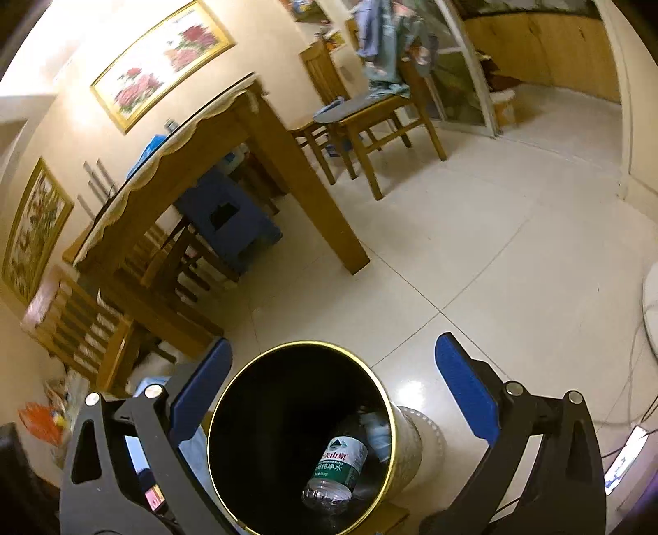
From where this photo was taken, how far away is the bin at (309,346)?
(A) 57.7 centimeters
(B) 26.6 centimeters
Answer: (B) 26.6 centimeters
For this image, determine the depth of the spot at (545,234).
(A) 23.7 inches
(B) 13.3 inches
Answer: (A) 23.7 inches
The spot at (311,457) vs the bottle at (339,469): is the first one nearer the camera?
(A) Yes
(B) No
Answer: (B) No
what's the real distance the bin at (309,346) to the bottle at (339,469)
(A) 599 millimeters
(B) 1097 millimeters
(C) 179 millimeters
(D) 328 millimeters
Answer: (C) 179 millimeters
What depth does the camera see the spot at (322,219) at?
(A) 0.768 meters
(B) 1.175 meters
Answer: (A) 0.768 meters
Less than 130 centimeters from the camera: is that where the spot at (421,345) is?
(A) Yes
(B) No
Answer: (A) Yes
